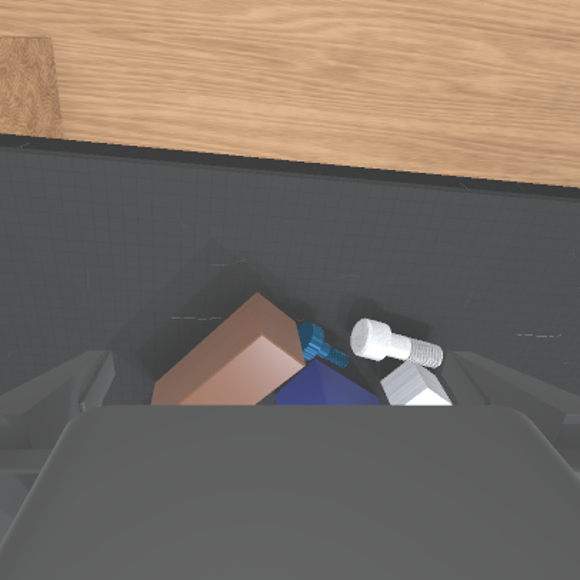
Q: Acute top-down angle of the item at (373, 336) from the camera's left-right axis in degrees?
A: around 23°
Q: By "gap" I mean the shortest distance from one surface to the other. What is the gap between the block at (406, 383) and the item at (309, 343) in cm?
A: around 4.7 centimeters
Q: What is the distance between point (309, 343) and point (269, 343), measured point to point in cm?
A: around 3.9 centimeters
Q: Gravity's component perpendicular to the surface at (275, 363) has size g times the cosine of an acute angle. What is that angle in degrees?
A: around 0°
